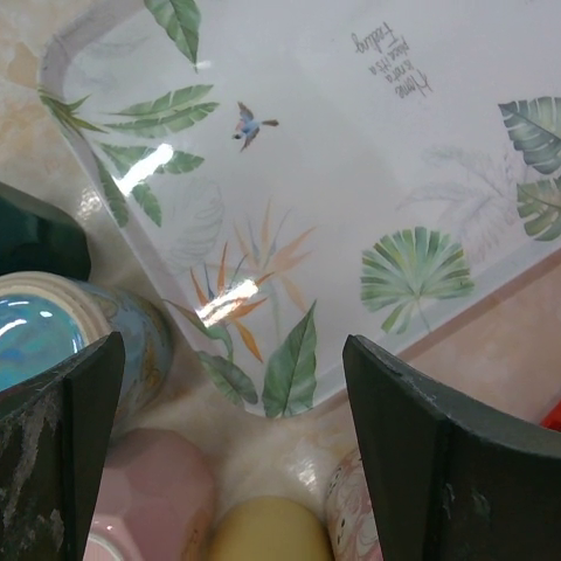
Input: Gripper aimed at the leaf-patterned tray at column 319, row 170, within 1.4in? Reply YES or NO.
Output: NO.
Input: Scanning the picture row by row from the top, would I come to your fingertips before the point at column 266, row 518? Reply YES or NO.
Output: YES.
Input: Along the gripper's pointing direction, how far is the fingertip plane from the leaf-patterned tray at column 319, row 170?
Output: ~6.8in.
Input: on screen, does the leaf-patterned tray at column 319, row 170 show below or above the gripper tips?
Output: Above.
